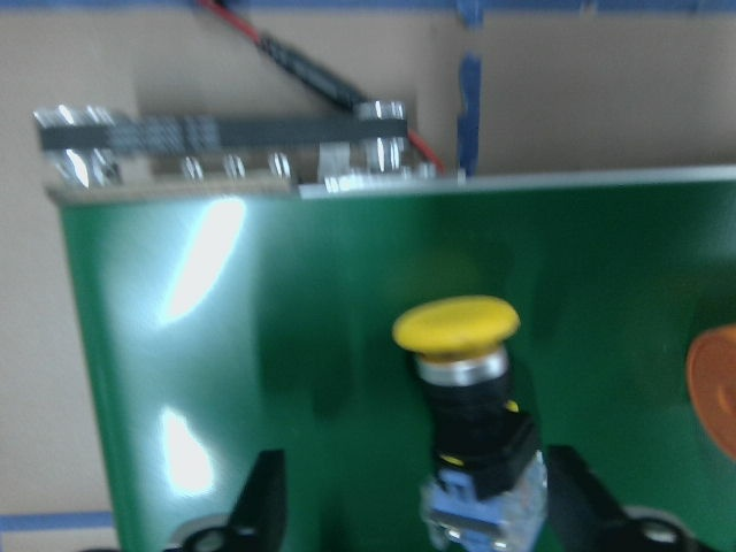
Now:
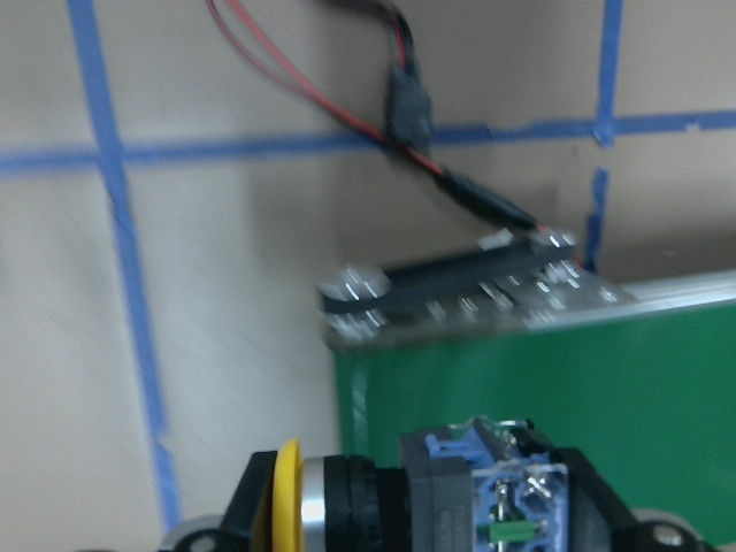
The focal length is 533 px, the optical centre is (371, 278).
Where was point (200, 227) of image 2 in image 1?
out of view
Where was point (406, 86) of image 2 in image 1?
out of view
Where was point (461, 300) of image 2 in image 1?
[228, 160]
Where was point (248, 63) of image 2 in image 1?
out of view
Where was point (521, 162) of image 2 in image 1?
[366, 40]
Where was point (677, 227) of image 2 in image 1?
[576, 136]
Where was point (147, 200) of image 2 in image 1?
out of view
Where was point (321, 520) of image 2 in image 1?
out of view
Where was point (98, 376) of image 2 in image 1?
out of view
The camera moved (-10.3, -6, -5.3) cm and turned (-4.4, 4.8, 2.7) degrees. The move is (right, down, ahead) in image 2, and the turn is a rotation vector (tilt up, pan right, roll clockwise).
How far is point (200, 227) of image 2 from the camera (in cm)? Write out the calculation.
Same point in image 1: out of view, so can't triangulate
Depth: about 25.4 cm
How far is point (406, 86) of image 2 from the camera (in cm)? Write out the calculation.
Same point in image 1: out of view, so can't triangulate
Depth: about 24.0 cm
